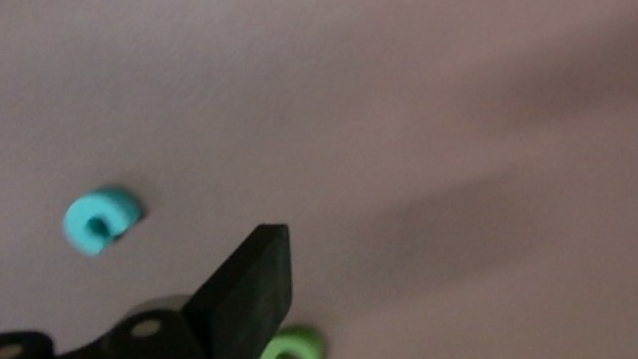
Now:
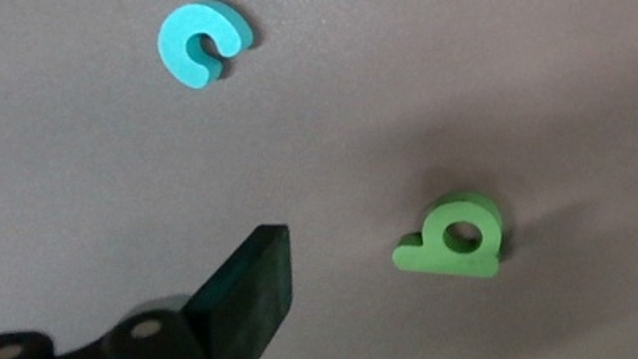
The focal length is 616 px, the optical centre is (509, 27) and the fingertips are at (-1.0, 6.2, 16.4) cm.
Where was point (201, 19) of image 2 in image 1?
[96, 207]
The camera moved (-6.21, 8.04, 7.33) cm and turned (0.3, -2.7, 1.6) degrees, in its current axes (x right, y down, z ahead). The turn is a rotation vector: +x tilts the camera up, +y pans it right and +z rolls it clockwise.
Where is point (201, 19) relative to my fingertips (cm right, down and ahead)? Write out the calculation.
Match in image 1: (96, 207)
Lens distortion: small
With the camera's turn undone = (96, 207) rotated by (-0.3, 2.7, -1.6) degrees = (141, 216)
Shift in y = 216 - 19 = 197 px
Pixels from centre = 216 - 27 = 189 px
Depth = (focal length * move down - pixels from centre * move ahead) / shift = (616 * 8.04 - 189 * 7.33) / 197 = (4952.64 - 1385.37) / 197 = 3567.27 / 197 = 18.1 cm
Right of the camera = (x - centre x) * depth / focal length = (201 - 509) * 18.1 / 616 = -9.1 cm
Down from the camera = (y - centre y) * depth / focal length = (19 - 27) * 18.1 / 616 = -0.2 cm
From the fingertips = (right, down, depth) - fingertips = (-9.1, -0.2, 18.1) - (-1.0, 6.2, 16.4) = (-8.1, -6.4, 1.7) cm
Would the fingertips close on that exact spot? no
